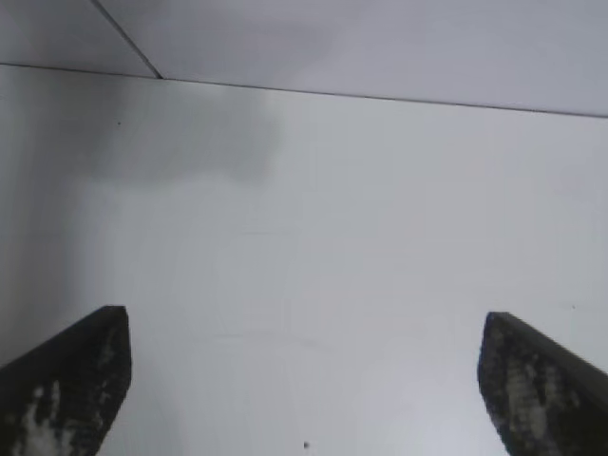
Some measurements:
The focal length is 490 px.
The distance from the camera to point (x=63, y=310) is 32.2 centimetres.
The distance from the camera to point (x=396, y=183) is 33.1 centimetres.
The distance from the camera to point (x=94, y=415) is 10.3 centimetres.
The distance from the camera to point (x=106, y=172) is 33.0 centimetres.
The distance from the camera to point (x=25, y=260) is 32.6 centimetres.
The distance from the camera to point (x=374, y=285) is 32.4 centimetres.
